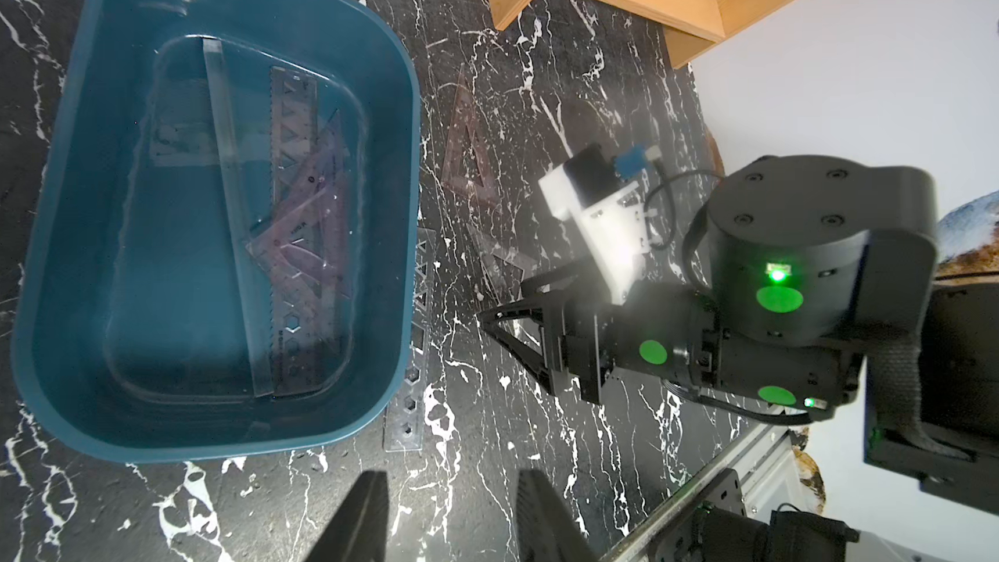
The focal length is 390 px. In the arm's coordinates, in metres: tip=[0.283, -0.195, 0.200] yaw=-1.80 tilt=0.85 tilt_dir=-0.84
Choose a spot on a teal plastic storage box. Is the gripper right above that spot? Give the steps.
Teal plastic storage box: at (86, 244)
Going straight down, the gripper lands at: (302, 410)
Error right in the picture ≈ -0.106 m
Error up in the picture ≈ 0.079 m
Picture right, in the arm's axes = (cos(yaw), sin(yaw)) = (cos(-1.80), sin(-1.80)) = (-0.227, -0.974)
Picture up, in the arm's axes = (-sin(yaw), cos(yaw)) = (0.974, -0.227)
Move = error right × picture right + error up × picture up = -0.106 × (-0.227, -0.974) + 0.079 × (0.974, -0.227) = (0.101, 0.085) m
Target = tip + move = (0.283, -0.195) + (0.101, 0.085) = (0.384, -0.110) m
Distance to move = √(0.101² + 0.085²) = 0.132 m
Lined up (within 0.02 m)? 0.132 ≥ 0.02, so no
